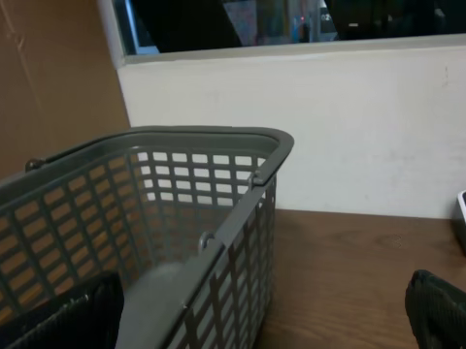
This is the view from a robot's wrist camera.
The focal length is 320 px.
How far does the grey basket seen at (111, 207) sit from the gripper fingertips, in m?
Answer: 0.430 meters
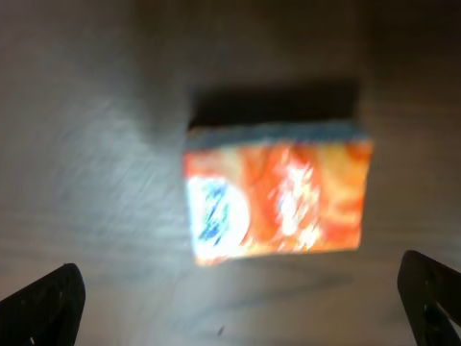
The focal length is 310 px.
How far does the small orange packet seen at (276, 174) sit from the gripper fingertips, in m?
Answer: 0.046 meters
